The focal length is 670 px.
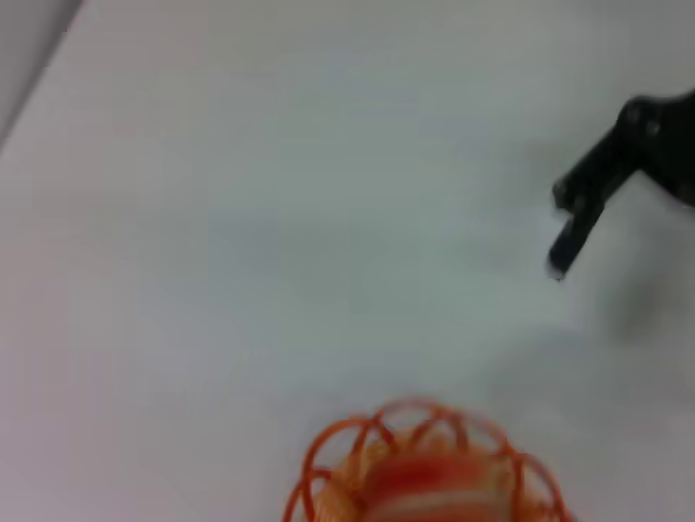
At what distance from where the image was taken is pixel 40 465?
0.309 meters

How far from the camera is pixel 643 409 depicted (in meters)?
0.303

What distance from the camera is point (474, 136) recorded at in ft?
1.264

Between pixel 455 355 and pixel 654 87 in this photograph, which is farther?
pixel 654 87

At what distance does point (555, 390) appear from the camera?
31.0 cm

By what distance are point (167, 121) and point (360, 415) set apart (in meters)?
0.217

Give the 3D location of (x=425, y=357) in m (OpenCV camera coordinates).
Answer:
(0.037, 0.046, 0.322)

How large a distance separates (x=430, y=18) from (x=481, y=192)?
0.450 feet

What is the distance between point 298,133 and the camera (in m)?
0.396

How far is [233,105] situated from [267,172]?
2.24 inches

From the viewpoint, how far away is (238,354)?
0.329 meters

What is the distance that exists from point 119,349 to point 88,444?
0.047m

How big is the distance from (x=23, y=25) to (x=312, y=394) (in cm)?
30.1

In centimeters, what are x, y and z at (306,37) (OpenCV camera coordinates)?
(-2.7, -14.4, 43.4)

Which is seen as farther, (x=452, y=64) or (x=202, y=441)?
(x=452, y=64)

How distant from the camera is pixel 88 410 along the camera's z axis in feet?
1.051

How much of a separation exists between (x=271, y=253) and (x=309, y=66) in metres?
0.136

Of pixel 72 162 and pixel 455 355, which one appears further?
pixel 72 162

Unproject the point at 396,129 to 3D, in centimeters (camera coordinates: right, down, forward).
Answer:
(2.9, -7.7, 39.2)

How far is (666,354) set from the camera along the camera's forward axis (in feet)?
1.034

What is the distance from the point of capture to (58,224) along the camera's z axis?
1.233ft
